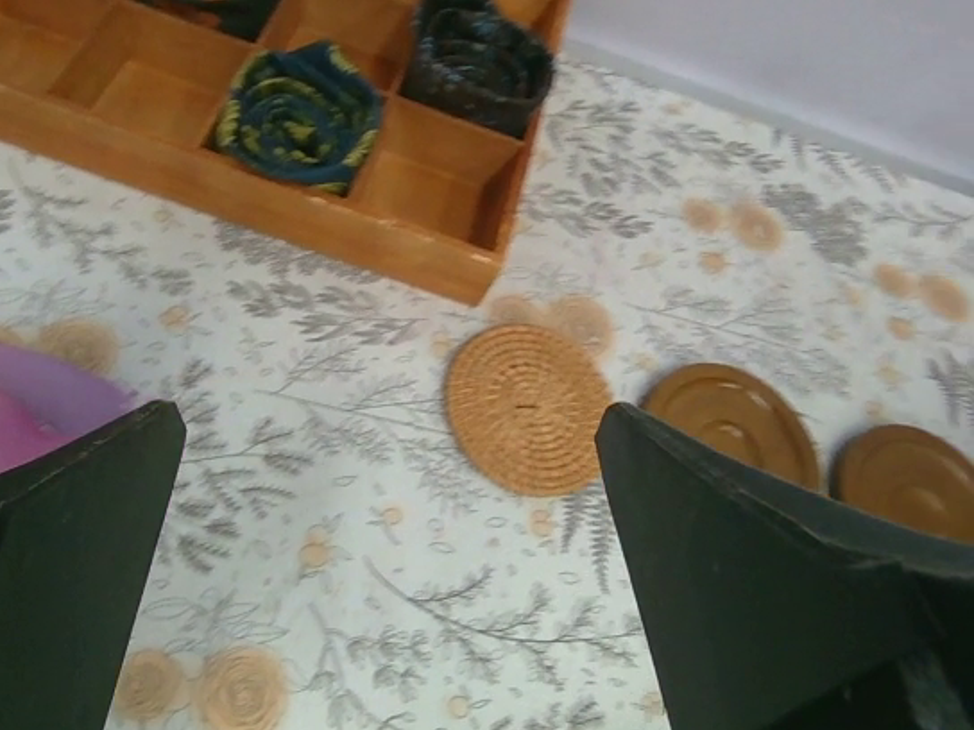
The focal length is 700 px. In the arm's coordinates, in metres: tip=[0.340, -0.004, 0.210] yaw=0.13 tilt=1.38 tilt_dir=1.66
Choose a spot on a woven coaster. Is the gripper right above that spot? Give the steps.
Woven coaster: at (527, 394)
Going straight down, the gripper lands at: (306, 575)
Gap right in the picture ≈ 0.114 m
Gap up in the picture ≈ 0.097 m
Picture right, in the arm's axes = (cos(yaw), sin(yaw)) = (cos(0.13), sin(0.13)) = (0.992, 0.130)
Picture up, in the arm's axes = (-sin(yaw), cos(yaw)) = (-0.130, 0.992)
Move = gap right · picture right + gap up · picture up = 0.114 · (0.992, 0.130) + 0.097 · (-0.130, 0.992) = (0.100, 0.111) m
Goal = tip + move = (0.340, -0.004) + (0.100, 0.111) = (0.440, 0.107) m
Length of the move = √(0.100² + 0.111²) = 0.149 m
Lined up (within 0.02 m)? 0.149 ≥ 0.02, so no
